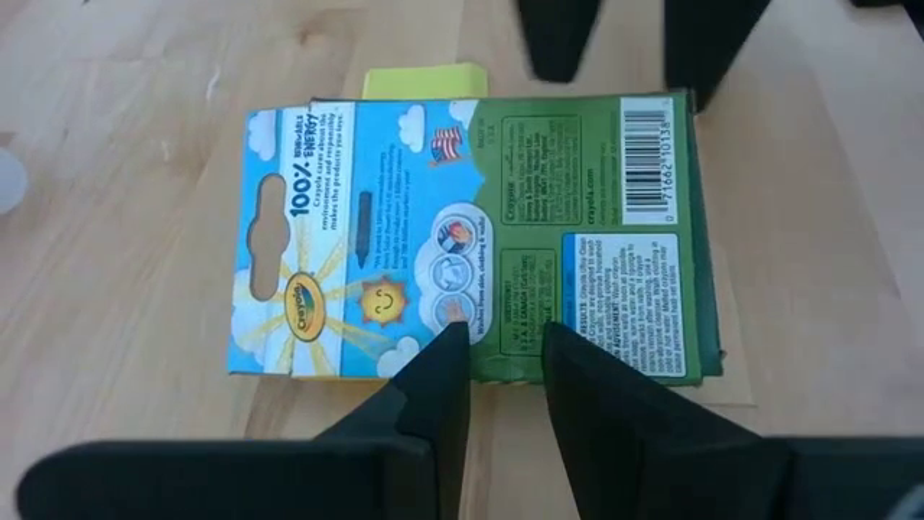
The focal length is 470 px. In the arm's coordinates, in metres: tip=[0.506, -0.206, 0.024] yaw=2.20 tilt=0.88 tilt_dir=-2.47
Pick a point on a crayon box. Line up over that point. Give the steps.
Crayon box: pixel (477, 237)
Going straight down, the gripper lands at: (508, 345)
Gap right in the image ≈ -0.007 m
Gap up in the image ≈ 0.024 m
Image right, in the arm's axes = (cos(yaw), sin(yaw)) = (cos(2.20), sin(2.20)) = (-0.589, 0.808)
Image up, in the arm's axes = (-sin(yaw), cos(yaw)) = (-0.808, -0.589)
Move = gap right × image right + gap up × image up = -0.007 × (-0.589, 0.808) + 0.024 × (-0.808, -0.589) = (-0.015, -0.020) m
Target = tip + move = (0.506, -0.206) + (-0.015, -0.020) = (0.491, -0.226) m
Length of the move = √((-0.015)² + (-0.020)²) = 0.025 m
Lined up before moving (within 0.02 m)? 0.025 ≥ 0.02, so no
